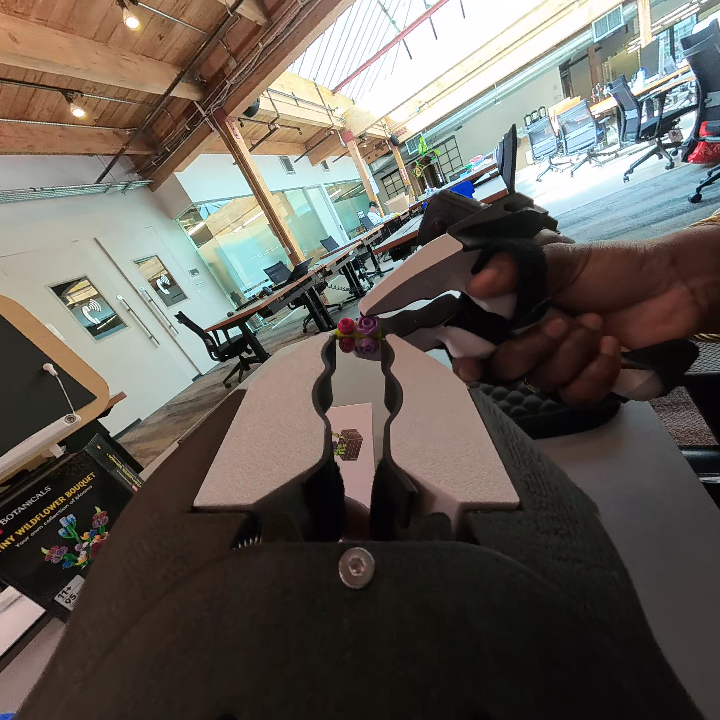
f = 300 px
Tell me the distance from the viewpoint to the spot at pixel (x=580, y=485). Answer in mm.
201 mm from the camera.

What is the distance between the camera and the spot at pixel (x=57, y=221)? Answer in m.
Depth: 3.82 m.

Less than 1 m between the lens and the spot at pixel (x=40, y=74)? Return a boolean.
False

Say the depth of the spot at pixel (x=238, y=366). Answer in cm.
It's roughly 366 cm from the lens.

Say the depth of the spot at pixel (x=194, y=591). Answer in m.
The depth is 0.05 m.

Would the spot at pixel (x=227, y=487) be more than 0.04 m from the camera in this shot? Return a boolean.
True

